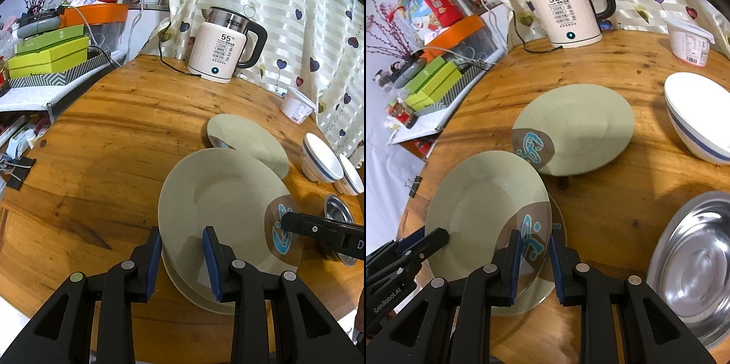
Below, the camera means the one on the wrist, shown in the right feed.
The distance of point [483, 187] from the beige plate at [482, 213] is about three centimetres.
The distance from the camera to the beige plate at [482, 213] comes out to sixteen centimetres.
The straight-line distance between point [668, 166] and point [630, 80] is sixteen centimetres.
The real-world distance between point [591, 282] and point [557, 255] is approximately three centimetres.
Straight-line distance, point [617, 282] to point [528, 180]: ten centimetres.
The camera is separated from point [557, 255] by nine centimetres.
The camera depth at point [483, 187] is seventeen centimetres.
